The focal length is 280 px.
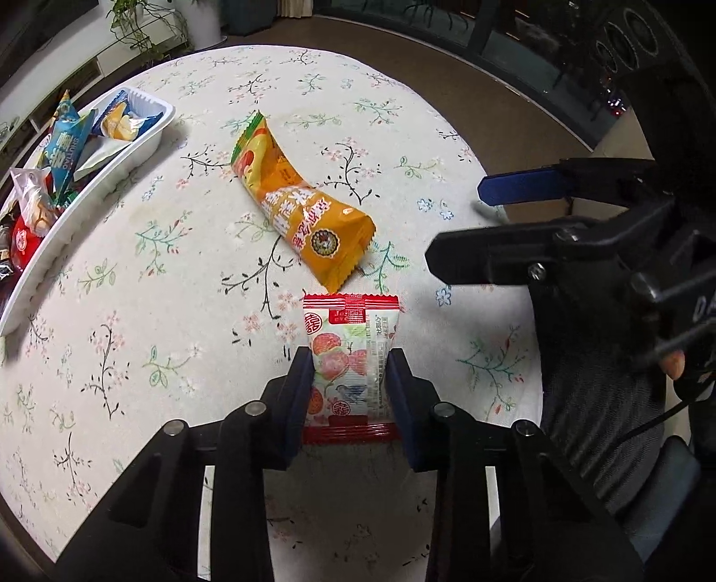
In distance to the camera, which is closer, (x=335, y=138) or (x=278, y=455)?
(x=278, y=455)

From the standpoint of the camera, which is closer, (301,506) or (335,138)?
(301,506)

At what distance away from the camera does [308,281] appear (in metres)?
0.15

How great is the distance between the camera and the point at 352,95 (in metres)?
0.22

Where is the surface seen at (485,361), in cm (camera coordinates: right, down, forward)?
(7.5, 3.9, 13.7)

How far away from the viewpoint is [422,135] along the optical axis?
0.677 ft

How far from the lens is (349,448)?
0.12 metres

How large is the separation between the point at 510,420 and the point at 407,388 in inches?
3.44

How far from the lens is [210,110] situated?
19.7 cm

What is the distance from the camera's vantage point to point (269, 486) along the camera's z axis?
0.349 ft

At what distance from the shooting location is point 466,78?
1.38 m

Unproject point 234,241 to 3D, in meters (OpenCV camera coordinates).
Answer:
(-0.067, -0.029, 0.152)

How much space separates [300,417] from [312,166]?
0.16 metres

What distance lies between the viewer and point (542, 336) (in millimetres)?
144

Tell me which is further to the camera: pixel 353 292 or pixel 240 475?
pixel 353 292

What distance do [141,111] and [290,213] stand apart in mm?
230

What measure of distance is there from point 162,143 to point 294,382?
23.4cm

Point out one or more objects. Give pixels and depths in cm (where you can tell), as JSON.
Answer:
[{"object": "long orange snack bag", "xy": [304, 202], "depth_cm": 12.9}, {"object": "blue packet", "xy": [63, 143]}, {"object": "desk", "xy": [179, 314], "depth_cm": 13.3}, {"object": "white tray", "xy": [148, 134], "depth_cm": 14.2}]
